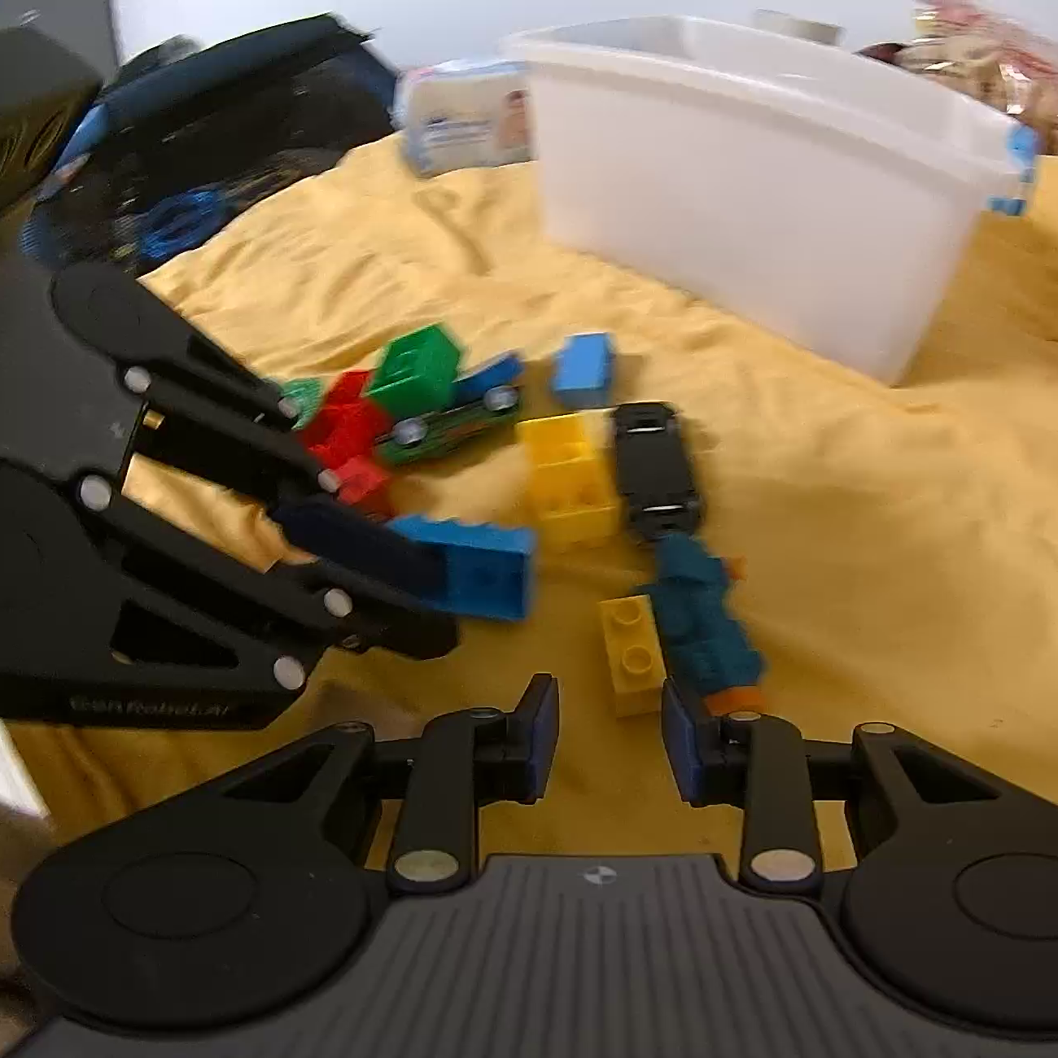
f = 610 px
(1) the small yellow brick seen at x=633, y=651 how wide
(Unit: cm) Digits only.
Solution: 1.6
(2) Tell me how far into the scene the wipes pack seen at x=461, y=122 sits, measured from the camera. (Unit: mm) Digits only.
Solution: 383
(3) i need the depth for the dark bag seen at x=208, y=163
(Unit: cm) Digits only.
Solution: 71.7
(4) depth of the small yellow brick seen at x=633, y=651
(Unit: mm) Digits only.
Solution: 174
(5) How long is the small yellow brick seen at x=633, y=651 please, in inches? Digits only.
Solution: 1.4
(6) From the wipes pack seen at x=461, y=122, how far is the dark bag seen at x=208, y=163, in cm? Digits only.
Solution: 74.1
